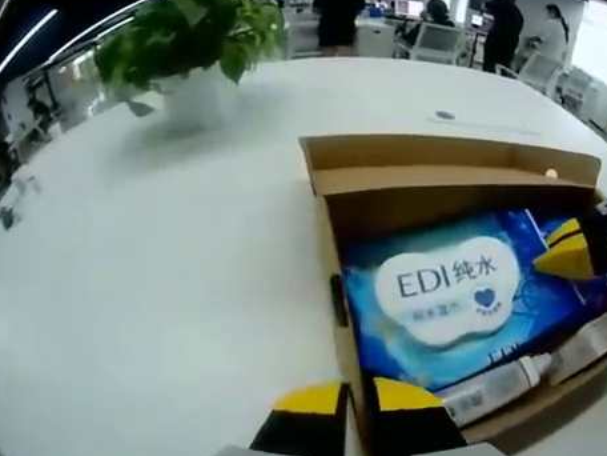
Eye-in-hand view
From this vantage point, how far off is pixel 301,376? 182 millimetres
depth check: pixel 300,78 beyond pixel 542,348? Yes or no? yes
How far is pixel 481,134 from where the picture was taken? 424 millimetres
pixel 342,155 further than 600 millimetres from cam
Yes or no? no
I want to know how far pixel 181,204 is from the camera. 340 millimetres
